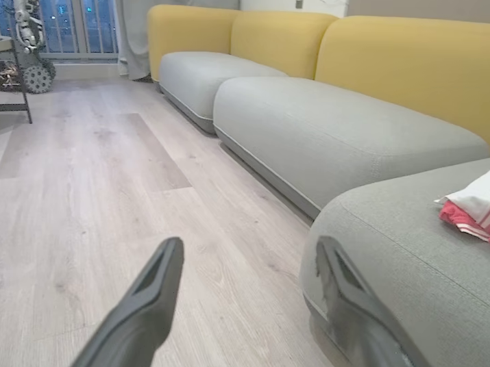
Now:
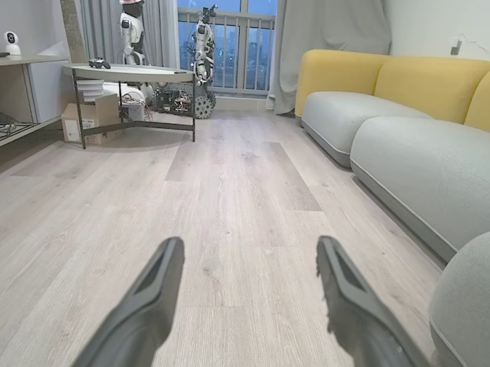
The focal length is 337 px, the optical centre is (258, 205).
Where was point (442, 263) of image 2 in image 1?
[309, 224]
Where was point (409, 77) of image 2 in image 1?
[261, 33]
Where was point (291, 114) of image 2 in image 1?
[148, 79]
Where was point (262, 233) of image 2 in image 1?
[125, 225]
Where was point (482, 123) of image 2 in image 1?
[329, 78]
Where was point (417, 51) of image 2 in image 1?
[266, 5]
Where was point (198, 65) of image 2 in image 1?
[21, 28]
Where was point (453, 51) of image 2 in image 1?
[297, 5]
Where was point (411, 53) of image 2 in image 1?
[259, 7]
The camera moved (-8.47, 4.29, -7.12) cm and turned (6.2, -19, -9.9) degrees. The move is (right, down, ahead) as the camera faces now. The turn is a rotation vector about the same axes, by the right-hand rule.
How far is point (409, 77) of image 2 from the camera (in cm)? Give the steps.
Match in image 1: (261, 33)
Lens distortion: small
Without the rotation = (261, 33) rotated by (-6.2, 19, 9.9) degrees = (402, 79)
Shift in x = 402 - 409 = -7 px, too small to triangulate
Depth ≈ 233.0 cm
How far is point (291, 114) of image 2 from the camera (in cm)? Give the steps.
Match in image 1: (148, 79)
Lens distortion: small
Without the rotation = (148, 79) rotated by (-6.2, 19, 9.9) degrees = (283, 117)
Shift in x = 283 - 291 = -8 px, too small to triangulate
Depth ≈ 358.5 cm
